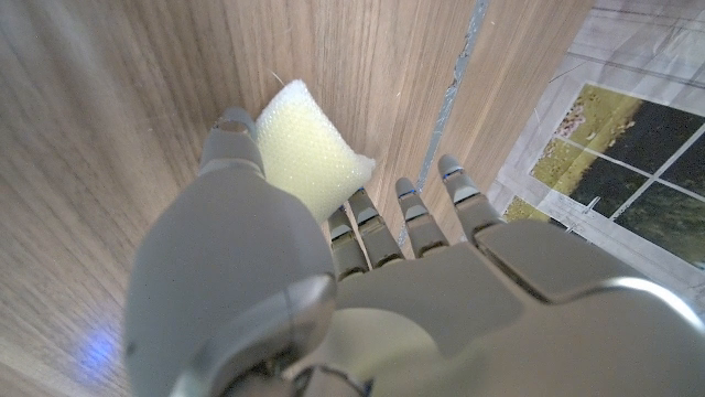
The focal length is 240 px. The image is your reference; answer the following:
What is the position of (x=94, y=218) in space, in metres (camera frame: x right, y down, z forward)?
(-0.130, 0.007, 0.126)

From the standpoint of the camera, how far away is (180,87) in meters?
0.12

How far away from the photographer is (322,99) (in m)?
0.17

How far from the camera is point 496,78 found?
0.948 feet

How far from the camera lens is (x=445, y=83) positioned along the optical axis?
9.29 inches

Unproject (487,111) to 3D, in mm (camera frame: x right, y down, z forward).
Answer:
(184, -112, 322)

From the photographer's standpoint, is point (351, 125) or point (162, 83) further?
point (351, 125)

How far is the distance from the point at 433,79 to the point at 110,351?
32.4cm

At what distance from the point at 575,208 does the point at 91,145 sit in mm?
576

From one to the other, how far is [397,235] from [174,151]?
298 mm

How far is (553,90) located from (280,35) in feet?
1.48

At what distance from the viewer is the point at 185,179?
0.14 metres

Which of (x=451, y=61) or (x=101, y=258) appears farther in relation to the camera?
(x=451, y=61)

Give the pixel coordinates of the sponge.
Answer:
(308, 154)

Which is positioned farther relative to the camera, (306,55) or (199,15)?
(306,55)

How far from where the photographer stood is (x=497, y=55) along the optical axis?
0.862ft

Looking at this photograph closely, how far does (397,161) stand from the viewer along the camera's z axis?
261mm

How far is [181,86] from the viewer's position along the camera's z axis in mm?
117
